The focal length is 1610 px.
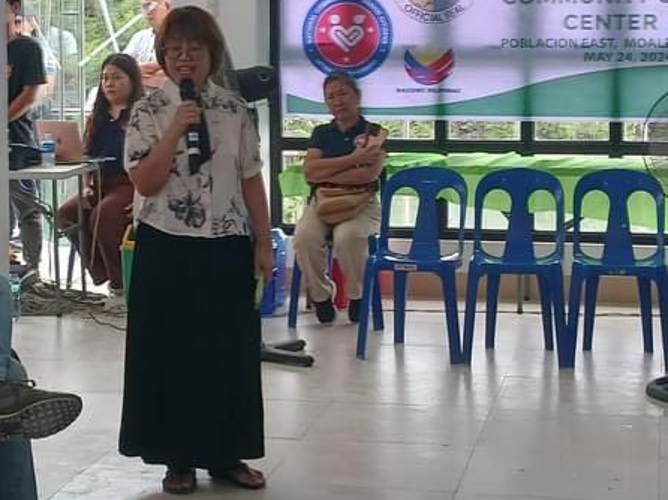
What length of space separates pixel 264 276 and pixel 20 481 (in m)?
1.22

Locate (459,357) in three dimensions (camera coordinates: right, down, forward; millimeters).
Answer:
(543, 465, 7086)

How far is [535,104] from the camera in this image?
872 cm

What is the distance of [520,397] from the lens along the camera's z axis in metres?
6.42

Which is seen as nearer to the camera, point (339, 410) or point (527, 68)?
point (339, 410)

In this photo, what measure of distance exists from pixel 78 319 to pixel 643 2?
133 inches

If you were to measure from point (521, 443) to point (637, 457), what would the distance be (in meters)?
0.40

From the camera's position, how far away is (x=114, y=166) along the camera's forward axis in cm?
844

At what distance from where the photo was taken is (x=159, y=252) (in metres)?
5.03

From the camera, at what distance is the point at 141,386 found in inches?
201

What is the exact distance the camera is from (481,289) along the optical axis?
28.6 feet

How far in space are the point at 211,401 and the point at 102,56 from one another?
4561 millimetres

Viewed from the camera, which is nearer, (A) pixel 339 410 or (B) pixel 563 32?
(A) pixel 339 410

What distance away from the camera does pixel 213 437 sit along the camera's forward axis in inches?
201

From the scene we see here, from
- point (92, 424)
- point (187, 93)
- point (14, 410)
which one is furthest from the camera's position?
point (92, 424)

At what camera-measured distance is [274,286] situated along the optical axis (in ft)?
26.2

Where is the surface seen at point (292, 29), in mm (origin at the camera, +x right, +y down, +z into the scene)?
(-226, -1218, 8834)

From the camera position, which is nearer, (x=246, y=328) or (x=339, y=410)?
(x=246, y=328)

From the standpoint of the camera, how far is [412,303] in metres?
8.53

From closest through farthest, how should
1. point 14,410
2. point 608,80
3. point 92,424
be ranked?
point 14,410 < point 92,424 < point 608,80

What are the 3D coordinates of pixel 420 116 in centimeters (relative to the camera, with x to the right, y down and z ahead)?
(47, -73, 882)

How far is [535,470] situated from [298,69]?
3.94 metres

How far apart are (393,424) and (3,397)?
2.23m
